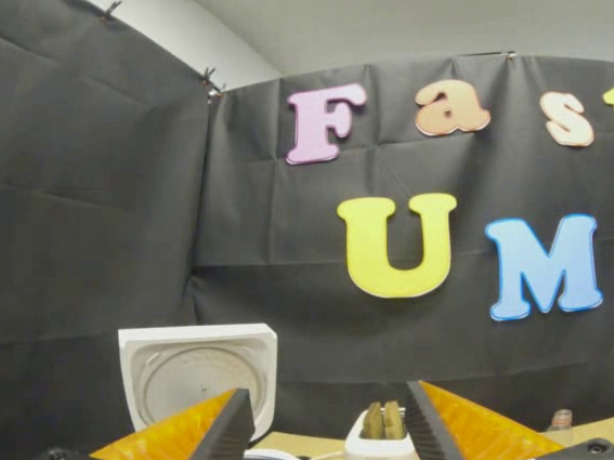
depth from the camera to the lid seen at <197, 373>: 0.479 metres
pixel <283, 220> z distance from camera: 1.123 metres
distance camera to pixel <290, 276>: 1.049 metres
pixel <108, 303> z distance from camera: 0.848 metres
